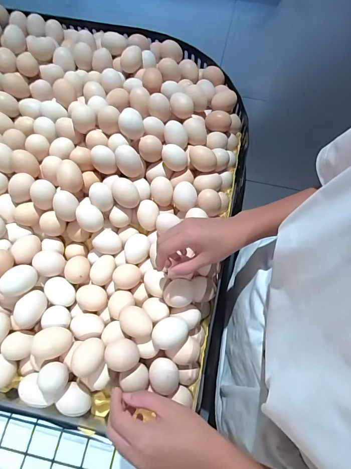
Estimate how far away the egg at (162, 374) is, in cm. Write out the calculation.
Endpoints: (163, 357), (163, 396)
Actual size ≈ 5.7 cm
Size in the image = 396 − 357 = 39 px
Focal length ≈ 290 px
Distance from the camera = focal length × actual size ÷ size in the image = 290 × 5.7 ÷ 39 = 42.4 cm
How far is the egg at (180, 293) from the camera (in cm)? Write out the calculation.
Endpoints: (163, 293), (193, 293)
Actual size ≈ 4.7 cm
Size in the image = 193 − 163 = 30 px
Distance from the camera = focal length × actual size ÷ size in the image = 290 × 4.7 ÷ 30 = 45.4 cm
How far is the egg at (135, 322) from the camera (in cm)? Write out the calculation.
Endpoints: (119, 322), (152, 322)
Actual size ≈ 5.0 cm
Size in the image = 152 − 119 = 33 px
Distance from the camera = focal length × actual size ÷ size in the image = 290 × 5.0 ÷ 33 = 43.9 cm
